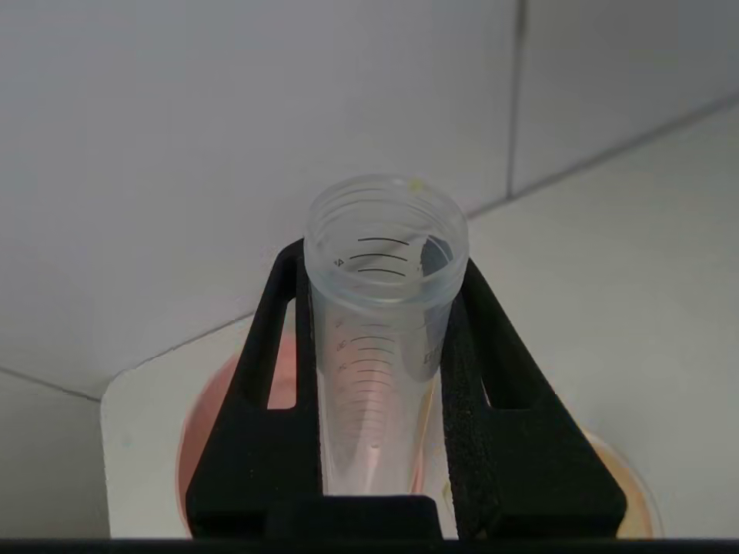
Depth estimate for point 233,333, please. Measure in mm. 410 millimetres
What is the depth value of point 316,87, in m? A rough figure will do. 0.25 metres
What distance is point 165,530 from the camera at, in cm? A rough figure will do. 35 centimetres
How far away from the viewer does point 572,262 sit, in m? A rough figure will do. 0.38 metres
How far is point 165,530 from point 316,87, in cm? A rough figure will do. 33 centimetres
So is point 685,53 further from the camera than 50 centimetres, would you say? no
